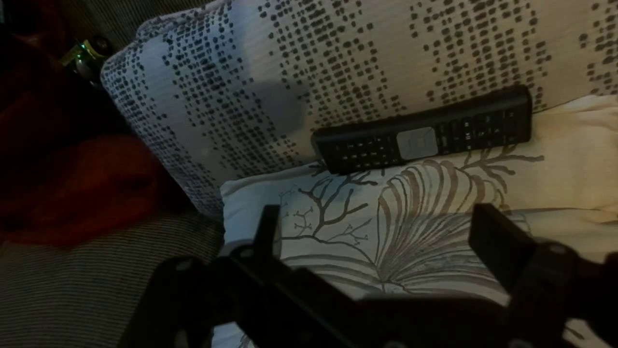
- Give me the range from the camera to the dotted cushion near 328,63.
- Around 320 mm.
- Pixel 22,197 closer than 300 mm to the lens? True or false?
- False.
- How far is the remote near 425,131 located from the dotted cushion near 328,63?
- Around 112 mm.
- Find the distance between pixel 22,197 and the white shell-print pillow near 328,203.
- Around 510 mm.
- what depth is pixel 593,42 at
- Around 277 mm.
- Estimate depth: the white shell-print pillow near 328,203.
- Around 365 mm.
